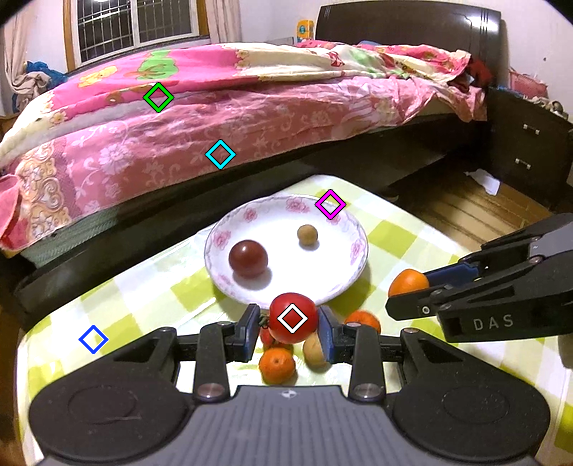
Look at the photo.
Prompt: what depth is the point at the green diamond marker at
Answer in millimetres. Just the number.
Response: 288

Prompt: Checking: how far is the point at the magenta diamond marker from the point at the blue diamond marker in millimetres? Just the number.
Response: 335

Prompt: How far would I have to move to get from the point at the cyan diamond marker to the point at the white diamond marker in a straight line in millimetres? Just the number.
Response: 277

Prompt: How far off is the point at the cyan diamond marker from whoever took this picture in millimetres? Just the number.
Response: 342

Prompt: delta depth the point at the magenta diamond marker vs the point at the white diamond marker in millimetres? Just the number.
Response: 200

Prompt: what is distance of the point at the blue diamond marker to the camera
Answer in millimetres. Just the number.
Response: 224

